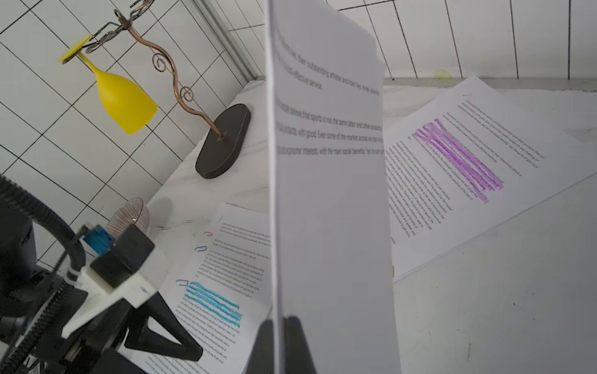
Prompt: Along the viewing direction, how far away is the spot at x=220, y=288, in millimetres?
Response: 518mm

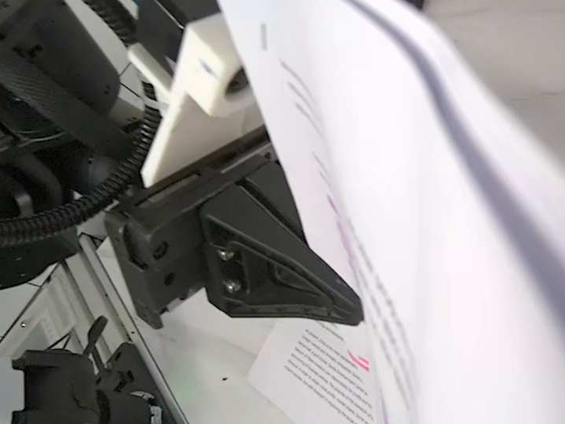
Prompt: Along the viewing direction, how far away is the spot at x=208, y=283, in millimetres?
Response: 277mm

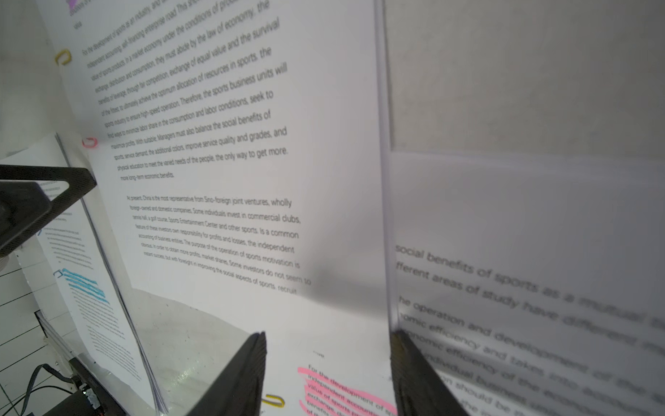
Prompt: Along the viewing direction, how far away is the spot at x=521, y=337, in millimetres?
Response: 76mm

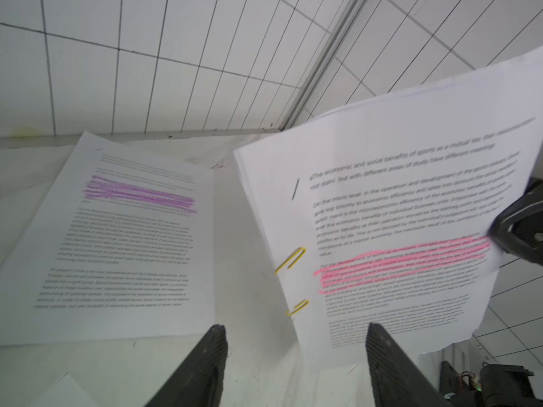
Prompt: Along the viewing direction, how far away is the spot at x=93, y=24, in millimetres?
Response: 329mm

